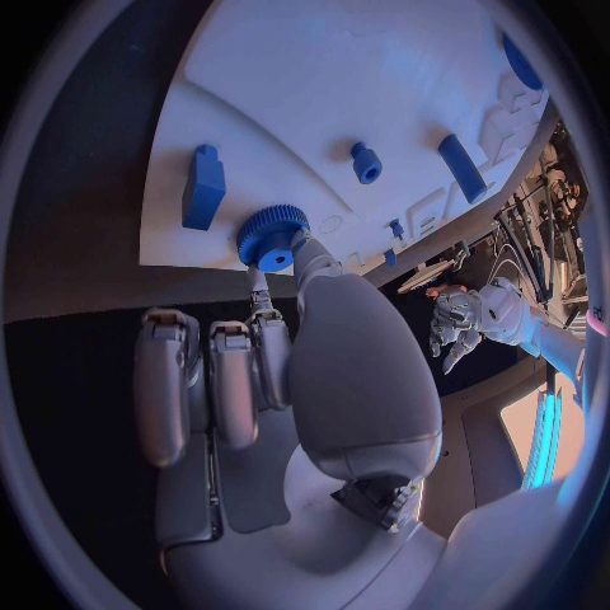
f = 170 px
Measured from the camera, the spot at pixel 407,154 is 8.0 cm away.
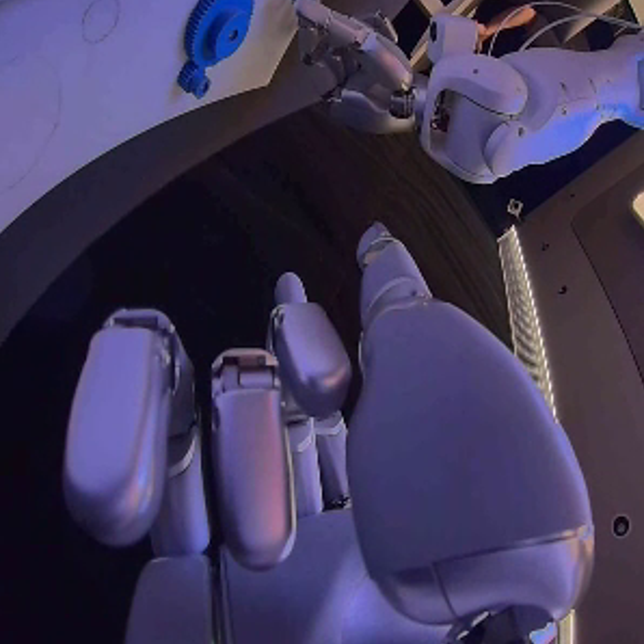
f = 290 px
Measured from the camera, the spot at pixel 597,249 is 159.9 cm away.
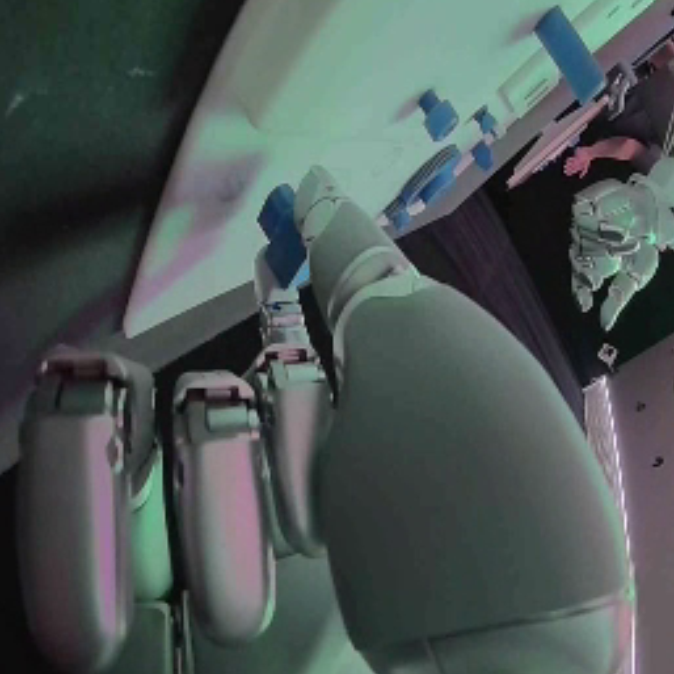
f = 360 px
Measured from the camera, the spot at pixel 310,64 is 7.0 cm away.
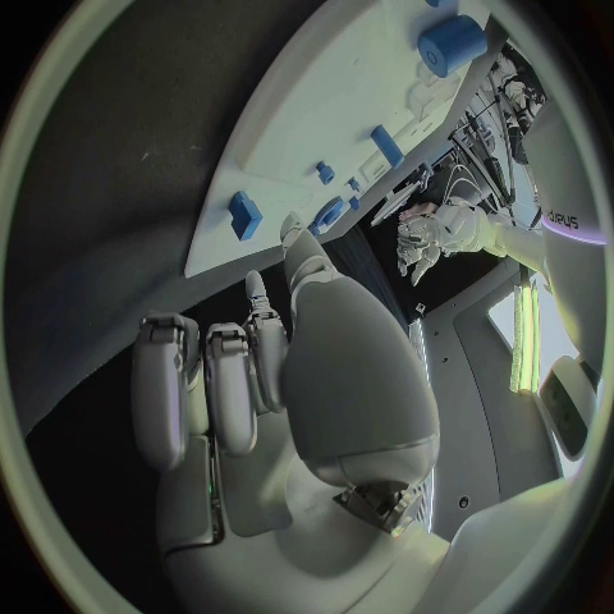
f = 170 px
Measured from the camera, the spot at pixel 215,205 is 10.7 cm away.
